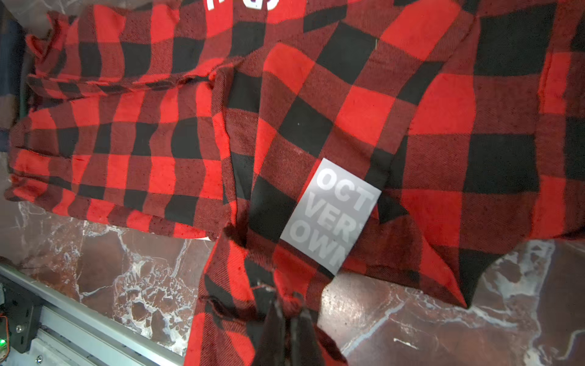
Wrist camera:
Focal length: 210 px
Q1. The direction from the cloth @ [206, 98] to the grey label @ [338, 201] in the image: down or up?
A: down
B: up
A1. A

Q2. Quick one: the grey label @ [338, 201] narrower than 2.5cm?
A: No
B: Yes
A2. A

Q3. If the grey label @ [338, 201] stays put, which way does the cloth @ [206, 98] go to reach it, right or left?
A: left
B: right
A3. B

